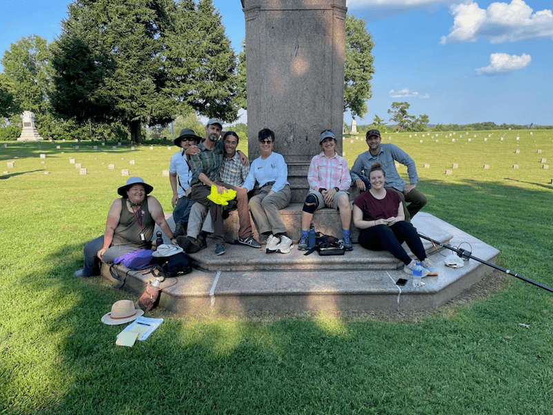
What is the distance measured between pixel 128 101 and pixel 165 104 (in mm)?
3217

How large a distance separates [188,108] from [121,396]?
35324 mm

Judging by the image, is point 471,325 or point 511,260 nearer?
point 471,325

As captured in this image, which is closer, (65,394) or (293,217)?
(65,394)

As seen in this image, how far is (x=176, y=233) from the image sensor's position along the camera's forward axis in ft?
17.4

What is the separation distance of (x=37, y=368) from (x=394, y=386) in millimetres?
2866

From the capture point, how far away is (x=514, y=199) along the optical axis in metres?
10.8

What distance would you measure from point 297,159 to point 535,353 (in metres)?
3.79

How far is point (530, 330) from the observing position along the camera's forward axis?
144 inches

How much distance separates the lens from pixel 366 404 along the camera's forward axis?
268cm

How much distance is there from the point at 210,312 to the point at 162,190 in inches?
344

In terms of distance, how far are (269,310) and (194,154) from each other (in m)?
2.50

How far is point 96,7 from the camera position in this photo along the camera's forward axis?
32235mm

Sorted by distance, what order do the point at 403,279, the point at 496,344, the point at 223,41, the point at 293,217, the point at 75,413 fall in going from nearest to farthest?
the point at 75,413, the point at 496,344, the point at 403,279, the point at 293,217, the point at 223,41

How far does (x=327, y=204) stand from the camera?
5.22 m

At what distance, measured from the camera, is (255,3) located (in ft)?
18.0

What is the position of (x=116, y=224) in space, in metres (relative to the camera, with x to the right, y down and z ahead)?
(-2.03, 0.21, 4.77)

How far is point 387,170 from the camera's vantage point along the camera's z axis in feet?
19.0

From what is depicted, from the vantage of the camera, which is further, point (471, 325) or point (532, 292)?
point (532, 292)

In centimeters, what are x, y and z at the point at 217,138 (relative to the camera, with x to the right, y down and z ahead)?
(-85, -100, 542)

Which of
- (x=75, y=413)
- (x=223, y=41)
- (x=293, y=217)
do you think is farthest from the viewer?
(x=223, y=41)

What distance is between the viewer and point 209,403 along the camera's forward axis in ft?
8.83

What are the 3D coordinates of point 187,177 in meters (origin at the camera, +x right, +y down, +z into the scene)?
(-1.34, -0.45, 5.67)
